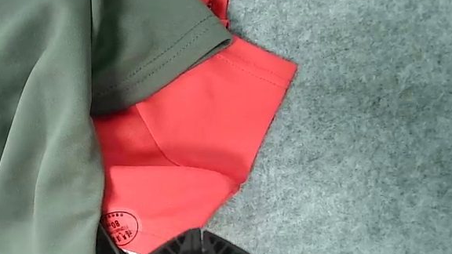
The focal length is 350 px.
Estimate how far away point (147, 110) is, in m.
0.23
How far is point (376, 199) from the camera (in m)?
0.24
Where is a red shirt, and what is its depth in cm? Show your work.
Position in the image: (201, 139)
Edge pixels: (104, 198), (285, 92)
Span in the image = sqrt((285 - 104)**2 + (198 - 92)**2) = 210 px
Physical span ~ 13.4 cm
Distance from the camera = focal length * physical span / span in the image = 350 * 13.4 / 210 = 22.3 cm
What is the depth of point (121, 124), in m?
0.22
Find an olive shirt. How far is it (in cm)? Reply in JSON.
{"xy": [44, 107], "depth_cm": 20.1}
